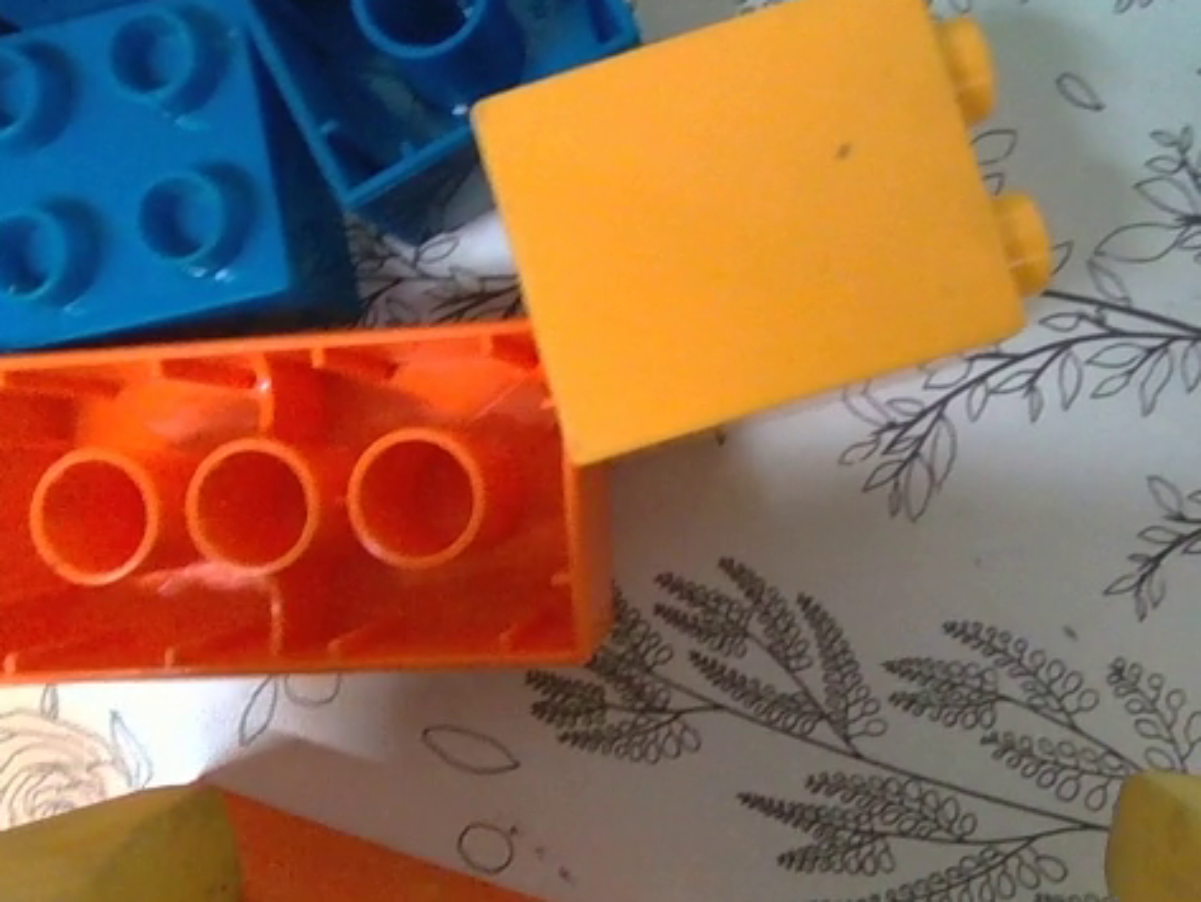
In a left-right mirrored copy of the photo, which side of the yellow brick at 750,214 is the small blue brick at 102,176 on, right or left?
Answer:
right
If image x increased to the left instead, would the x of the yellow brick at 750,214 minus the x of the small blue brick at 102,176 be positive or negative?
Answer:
negative
